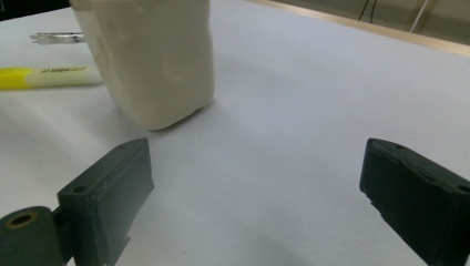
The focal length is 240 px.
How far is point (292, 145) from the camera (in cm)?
19.7
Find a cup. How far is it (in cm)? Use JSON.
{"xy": [150, 54], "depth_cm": 15.9}
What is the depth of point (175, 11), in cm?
15.3
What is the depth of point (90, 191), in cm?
6.1
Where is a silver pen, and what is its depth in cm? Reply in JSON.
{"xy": [54, 37], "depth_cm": 33.7}
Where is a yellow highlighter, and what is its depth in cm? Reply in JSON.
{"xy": [44, 78], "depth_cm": 25.3}
